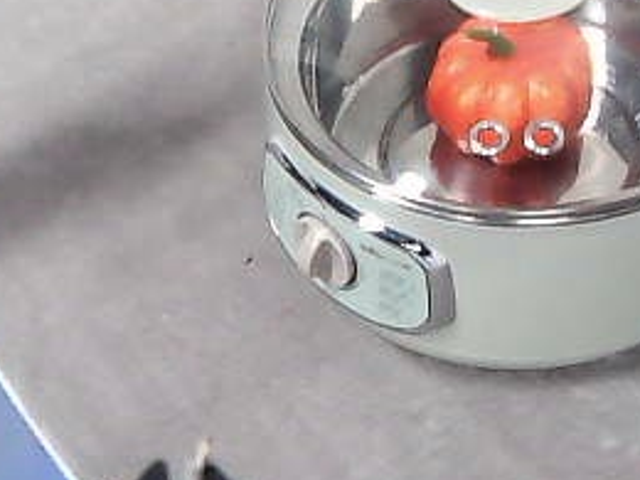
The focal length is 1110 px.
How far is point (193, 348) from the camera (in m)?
0.611
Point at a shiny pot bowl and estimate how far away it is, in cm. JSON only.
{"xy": [564, 259], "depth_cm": 46.8}
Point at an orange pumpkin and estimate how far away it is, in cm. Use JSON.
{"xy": [510, 82], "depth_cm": 53.3}
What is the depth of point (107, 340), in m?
0.623
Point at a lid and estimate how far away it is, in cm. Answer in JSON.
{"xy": [609, 75], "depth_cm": 59.8}
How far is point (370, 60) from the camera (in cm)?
62.4
